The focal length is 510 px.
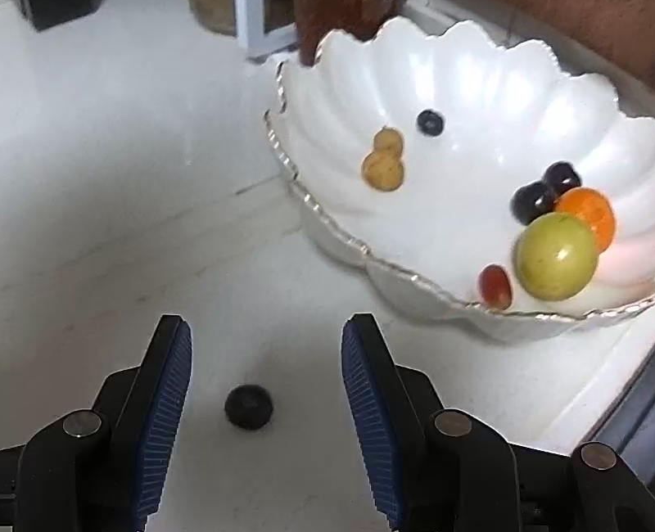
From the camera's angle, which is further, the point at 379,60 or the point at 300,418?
the point at 379,60

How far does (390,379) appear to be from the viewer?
9.8 centimetres

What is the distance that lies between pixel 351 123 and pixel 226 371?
0.200m

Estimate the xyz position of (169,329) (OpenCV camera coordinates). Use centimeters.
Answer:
(-3.6, 1.5, 11.1)

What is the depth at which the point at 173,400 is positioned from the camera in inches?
3.90

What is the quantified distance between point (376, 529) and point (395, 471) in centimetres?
14.8

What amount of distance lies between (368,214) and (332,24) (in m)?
0.167

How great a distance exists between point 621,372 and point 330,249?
0.187m

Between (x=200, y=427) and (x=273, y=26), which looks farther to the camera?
(x=273, y=26)

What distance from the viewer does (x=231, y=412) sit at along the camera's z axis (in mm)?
225

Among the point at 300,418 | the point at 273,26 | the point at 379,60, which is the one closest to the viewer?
the point at 300,418

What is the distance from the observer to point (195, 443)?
22.0cm

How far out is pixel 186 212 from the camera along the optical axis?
1.029 feet

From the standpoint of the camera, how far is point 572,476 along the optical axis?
0.240 feet

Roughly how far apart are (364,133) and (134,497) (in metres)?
0.322

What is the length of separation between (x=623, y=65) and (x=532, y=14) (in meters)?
0.087

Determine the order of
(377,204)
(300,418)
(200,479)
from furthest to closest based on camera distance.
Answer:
(377,204) > (300,418) > (200,479)

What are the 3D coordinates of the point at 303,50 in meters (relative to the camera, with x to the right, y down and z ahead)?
(-0.018, -0.184, 0.405)

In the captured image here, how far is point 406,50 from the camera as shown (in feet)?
1.209

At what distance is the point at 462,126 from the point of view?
1.231ft

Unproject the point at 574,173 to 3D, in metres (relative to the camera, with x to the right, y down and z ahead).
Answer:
(0.172, -0.057, 0.316)

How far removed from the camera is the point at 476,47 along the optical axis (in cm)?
37.1

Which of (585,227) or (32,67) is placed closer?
(585,227)
